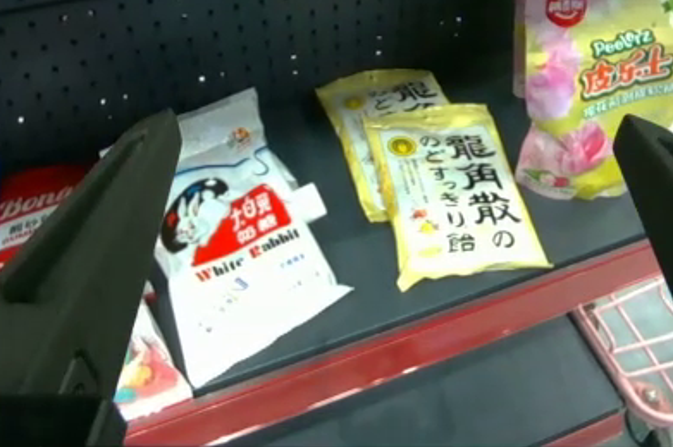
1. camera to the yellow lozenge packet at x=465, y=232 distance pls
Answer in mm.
Approximately 477 millimeters.
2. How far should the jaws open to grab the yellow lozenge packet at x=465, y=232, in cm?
Approximately 11.9 centimeters.
